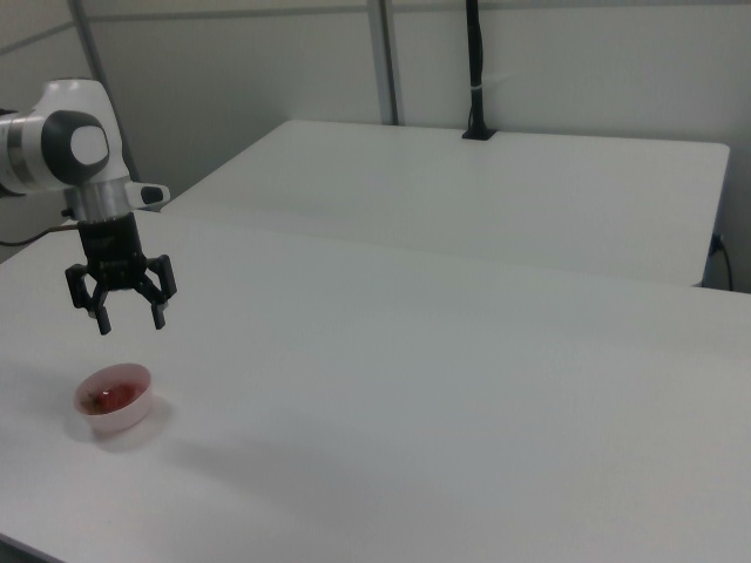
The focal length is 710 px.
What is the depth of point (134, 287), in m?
0.997
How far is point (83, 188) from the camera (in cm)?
92.5
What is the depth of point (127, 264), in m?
0.992
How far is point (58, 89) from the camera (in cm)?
88.3
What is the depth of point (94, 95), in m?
0.908
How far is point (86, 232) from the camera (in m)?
0.956
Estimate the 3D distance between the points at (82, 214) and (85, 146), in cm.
11.7
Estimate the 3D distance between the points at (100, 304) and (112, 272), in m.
0.061
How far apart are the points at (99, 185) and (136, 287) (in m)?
0.152
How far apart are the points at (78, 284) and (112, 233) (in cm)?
10.7
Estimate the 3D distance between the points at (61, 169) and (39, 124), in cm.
5.5
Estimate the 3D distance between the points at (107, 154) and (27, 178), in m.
0.102
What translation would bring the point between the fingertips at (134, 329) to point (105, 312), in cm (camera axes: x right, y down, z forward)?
-4.2, -2.4, -0.2
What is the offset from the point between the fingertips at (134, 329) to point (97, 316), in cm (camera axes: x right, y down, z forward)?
-4.7, -2.0, -1.6
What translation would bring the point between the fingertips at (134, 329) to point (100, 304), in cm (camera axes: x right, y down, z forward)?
-4.5, -3.6, -1.0
